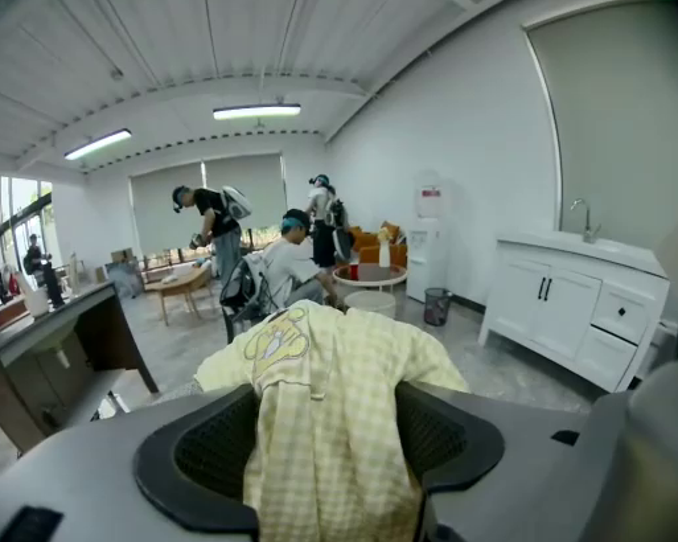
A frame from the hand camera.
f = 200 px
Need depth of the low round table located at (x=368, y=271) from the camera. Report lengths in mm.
about 1634 mm
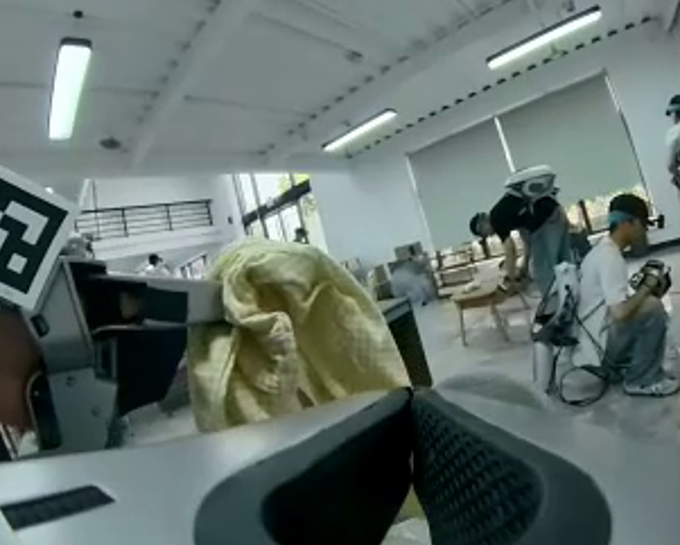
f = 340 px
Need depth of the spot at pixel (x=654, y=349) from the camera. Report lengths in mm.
about 1125 mm
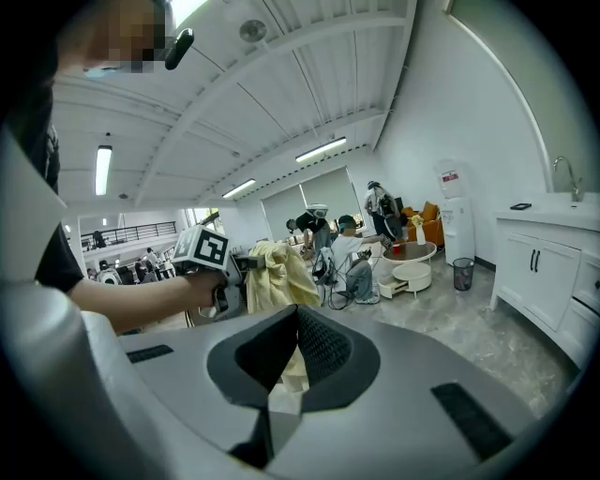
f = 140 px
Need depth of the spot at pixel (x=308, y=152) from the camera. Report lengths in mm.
about 2725 mm
